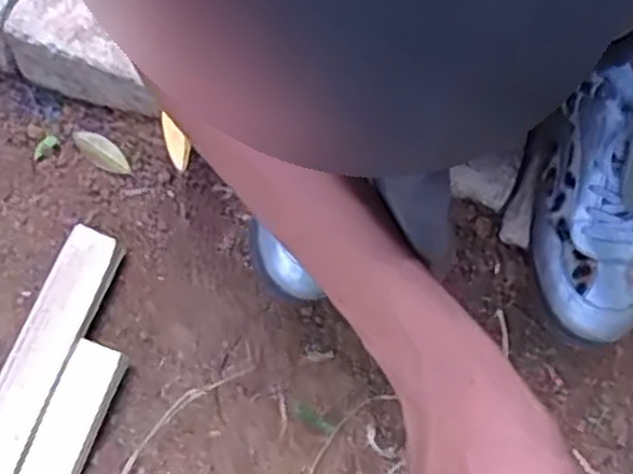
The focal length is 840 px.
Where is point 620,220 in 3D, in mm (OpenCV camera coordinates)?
(210, -9, 589)

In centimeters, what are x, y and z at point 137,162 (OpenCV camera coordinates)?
(-15.0, -6.0, 70.8)

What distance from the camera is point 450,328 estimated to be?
0.380 metres

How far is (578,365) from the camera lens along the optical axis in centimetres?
64.0

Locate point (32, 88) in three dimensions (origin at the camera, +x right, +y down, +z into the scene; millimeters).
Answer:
(-248, -127, 744)

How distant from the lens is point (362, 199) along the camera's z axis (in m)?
0.386

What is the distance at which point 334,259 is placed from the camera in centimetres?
38.1

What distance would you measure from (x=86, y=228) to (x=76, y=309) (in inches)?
2.69

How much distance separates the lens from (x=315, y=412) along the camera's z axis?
63.0 cm

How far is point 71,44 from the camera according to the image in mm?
685

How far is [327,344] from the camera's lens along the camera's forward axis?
0.658 meters

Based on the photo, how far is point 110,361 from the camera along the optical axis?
629 mm

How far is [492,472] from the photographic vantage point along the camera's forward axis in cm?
36.3
